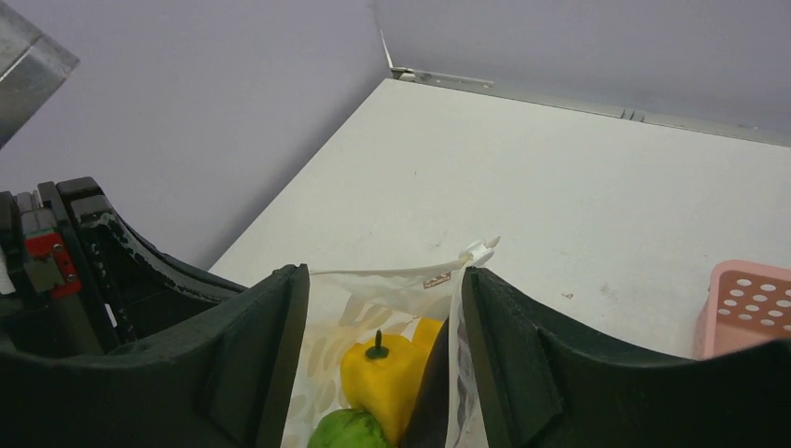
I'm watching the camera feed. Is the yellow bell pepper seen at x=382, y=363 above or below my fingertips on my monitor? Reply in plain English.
The yellow bell pepper seen at x=382, y=363 appears below the fingertips in the 2D image.

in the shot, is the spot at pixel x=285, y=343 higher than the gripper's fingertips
No.

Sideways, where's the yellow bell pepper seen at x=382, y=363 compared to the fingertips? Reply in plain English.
The sideways correction needed to align the end effector with the yellow bell pepper seen at x=382, y=363 is 0.005 meters to the left.

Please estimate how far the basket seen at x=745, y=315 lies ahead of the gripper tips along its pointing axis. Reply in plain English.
For the fingertips to be even with the basket seen at x=745, y=315, the arm must advance 0.076 meters.

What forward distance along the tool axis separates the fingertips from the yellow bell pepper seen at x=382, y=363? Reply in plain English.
Along the gripper's pointing direction, the yellow bell pepper seen at x=382, y=363 lies ahead of the fingertips by 0.048 meters.

